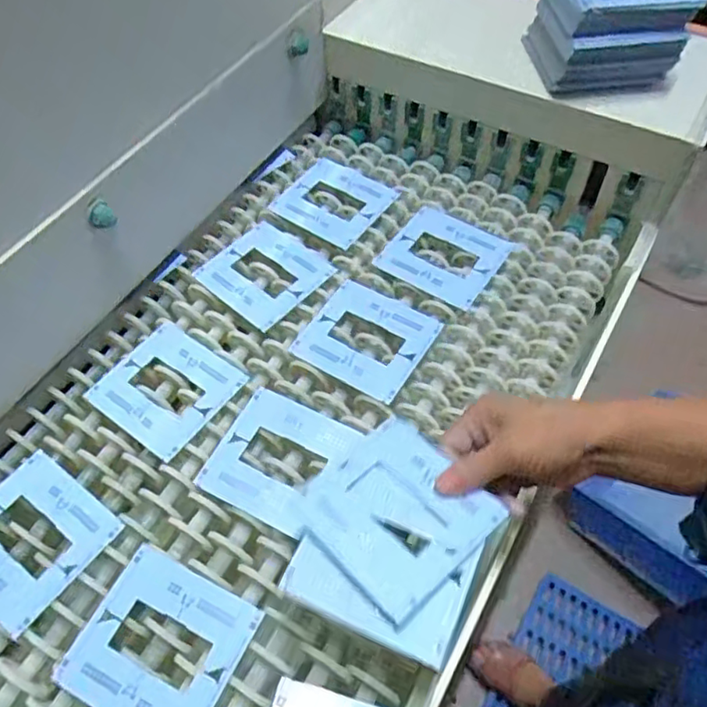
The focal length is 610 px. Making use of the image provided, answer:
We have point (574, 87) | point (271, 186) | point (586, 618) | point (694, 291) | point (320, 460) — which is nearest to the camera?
point (320, 460)

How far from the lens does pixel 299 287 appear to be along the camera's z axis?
0.600 metres

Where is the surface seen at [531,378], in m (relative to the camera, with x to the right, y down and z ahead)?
(0.161, 0.023, 0.549)

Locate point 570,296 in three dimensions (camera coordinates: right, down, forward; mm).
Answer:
(218, -58, 613)

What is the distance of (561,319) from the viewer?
0.587m

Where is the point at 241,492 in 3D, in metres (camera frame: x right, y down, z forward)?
(-0.088, 0.109, 0.478)

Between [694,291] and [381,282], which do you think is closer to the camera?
[381,282]

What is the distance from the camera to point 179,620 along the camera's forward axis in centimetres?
42.9

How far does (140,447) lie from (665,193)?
1.828ft

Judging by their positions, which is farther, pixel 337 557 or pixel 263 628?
pixel 263 628

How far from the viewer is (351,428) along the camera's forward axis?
51.1cm

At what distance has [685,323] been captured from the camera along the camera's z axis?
6.233 feet

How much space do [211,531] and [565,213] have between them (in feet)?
1.692

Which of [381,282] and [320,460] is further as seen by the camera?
[381,282]

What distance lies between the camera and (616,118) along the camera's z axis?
59.2 cm

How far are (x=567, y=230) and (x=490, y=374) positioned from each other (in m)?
0.221

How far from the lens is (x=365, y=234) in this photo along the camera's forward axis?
0.642m

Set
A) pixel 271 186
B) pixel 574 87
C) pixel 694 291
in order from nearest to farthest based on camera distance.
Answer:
pixel 574 87 → pixel 271 186 → pixel 694 291

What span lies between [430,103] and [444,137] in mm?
43

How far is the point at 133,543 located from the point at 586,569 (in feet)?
3.837

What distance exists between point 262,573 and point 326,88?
565mm

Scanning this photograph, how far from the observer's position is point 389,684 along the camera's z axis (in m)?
0.412

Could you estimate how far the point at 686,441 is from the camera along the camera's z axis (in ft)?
1.264
